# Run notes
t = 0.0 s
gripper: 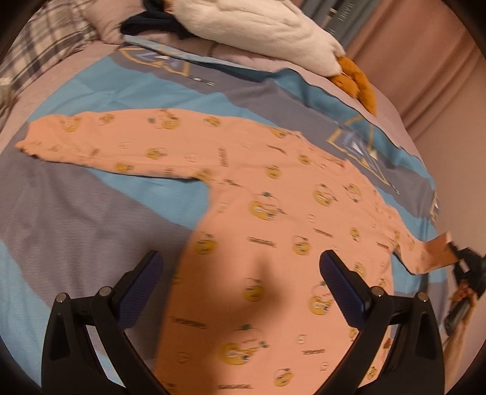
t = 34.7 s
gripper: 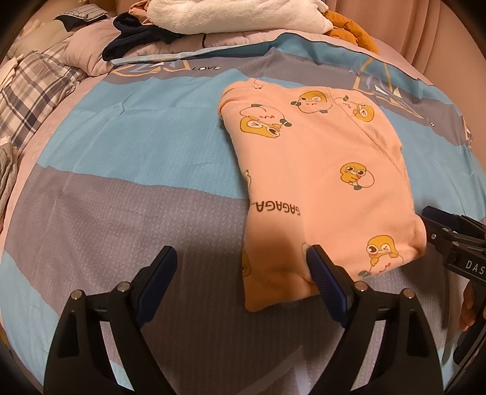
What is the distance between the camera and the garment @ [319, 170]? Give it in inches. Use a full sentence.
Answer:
Relative to the camera, the garment @ [319, 170] sits at a depth of 5.1 inches.
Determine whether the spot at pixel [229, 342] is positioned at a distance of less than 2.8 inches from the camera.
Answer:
No.
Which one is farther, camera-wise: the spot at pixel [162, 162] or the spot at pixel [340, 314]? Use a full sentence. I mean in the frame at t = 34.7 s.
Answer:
As for the spot at pixel [162, 162] and the spot at pixel [340, 314], the farther away is the spot at pixel [162, 162].
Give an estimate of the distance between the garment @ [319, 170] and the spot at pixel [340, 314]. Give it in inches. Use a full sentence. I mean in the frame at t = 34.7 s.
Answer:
From the garment @ [319, 170] to the spot at pixel [340, 314] it is 3.9 inches.
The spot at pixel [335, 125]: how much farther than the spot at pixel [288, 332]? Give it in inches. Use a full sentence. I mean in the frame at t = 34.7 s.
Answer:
The front-to-back separation from the spot at pixel [288, 332] back to the spot at pixel [335, 125] is 2.1 inches.
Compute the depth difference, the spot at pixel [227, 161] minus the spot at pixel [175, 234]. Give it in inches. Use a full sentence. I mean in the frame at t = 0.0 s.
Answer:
Compared with the spot at pixel [175, 234], the spot at pixel [227, 161] is farther from the lens by 2.5 inches.
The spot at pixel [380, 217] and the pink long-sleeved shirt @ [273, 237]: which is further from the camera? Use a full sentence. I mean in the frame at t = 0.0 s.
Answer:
Out of the spot at pixel [380, 217] and the pink long-sleeved shirt @ [273, 237], the one further from the camera is the spot at pixel [380, 217].
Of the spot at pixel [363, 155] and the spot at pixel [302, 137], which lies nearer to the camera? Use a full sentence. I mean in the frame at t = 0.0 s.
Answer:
Of the spot at pixel [302, 137] and the spot at pixel [363, 155], the one nearer the lens is the spot at pixel [302, 137].
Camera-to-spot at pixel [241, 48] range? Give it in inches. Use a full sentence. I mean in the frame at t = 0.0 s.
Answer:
The estimated depth of the spot at pixel [241, 48] from the camera is 14.4 inches.
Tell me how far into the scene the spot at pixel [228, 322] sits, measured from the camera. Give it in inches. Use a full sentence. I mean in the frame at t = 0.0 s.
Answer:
The range from the camera to the spot at pixel [228, 322] is 5.8 inches.
